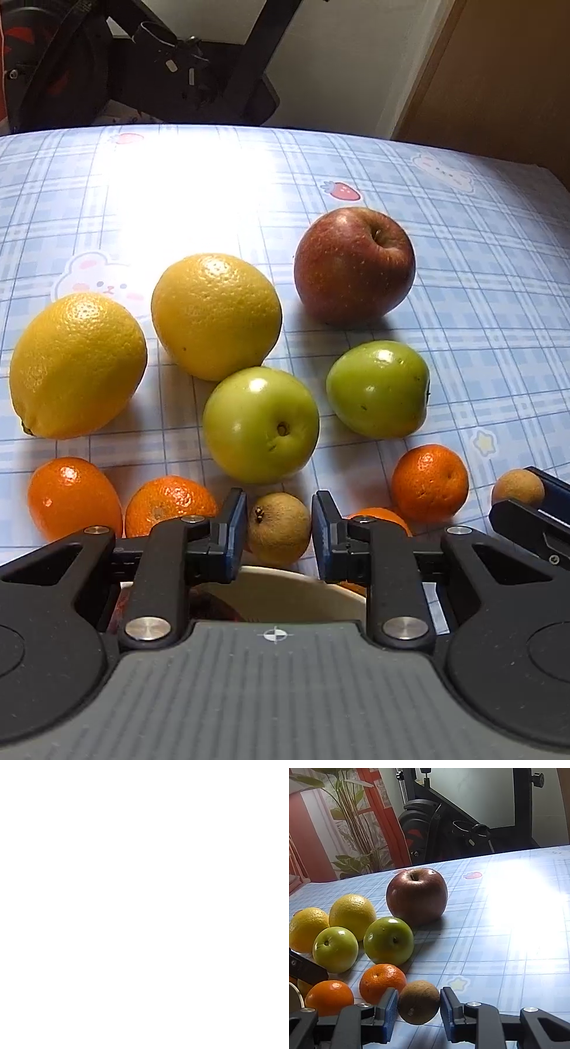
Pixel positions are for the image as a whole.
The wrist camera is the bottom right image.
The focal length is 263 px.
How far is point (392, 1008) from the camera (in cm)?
11.2
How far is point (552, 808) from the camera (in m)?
0.965
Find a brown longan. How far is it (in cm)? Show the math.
Position in the image: (419, 1002)
Opposite edges: (419, 980), (419, 1025)
Apparent size = 1025 - 980 = 45 px
True size ≈ 2.4 cm
Distance = focal length × true size / apparent size = 263 × 2.4 / 45 = 14.0 cm
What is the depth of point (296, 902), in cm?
58.1
